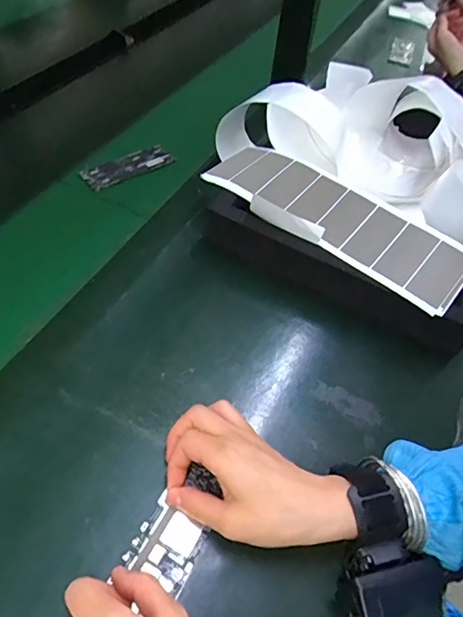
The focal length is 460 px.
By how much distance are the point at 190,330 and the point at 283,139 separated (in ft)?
0.905

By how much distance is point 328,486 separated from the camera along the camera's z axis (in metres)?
0.314

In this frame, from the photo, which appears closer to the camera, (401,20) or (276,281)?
(276,281)

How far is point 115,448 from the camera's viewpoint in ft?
1.191

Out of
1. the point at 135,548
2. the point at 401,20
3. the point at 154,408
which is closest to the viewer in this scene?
the point at 135,548

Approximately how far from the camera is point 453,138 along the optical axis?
1.802 ft

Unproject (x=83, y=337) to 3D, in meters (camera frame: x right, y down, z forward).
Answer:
(-0.137, 0.027, 0.424)

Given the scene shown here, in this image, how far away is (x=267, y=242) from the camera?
1.539ft

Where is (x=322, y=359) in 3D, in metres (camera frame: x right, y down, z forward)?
(0.087, 0.049, 0.441)

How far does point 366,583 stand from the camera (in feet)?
0.950

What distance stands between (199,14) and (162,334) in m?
1.343

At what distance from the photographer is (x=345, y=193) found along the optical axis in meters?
0.508

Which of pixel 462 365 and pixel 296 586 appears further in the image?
pixel 462 365

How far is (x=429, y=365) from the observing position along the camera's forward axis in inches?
17.70

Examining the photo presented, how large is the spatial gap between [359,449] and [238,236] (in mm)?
238

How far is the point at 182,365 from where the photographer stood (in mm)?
420

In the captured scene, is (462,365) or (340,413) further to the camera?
(462,365)

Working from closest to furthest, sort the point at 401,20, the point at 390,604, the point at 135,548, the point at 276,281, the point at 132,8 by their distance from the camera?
1. the point at 390,604
2. the point at 135,548
3. the point at 276,281
4. the point at 401,20
5. the point at 132,8

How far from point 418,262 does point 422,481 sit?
0.858 ft

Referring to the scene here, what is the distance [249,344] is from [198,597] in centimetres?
21.4

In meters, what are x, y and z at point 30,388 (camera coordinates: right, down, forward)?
(-0.167, 0.067, 0.381)

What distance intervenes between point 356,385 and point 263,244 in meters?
0.167

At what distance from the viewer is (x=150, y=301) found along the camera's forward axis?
0.464m
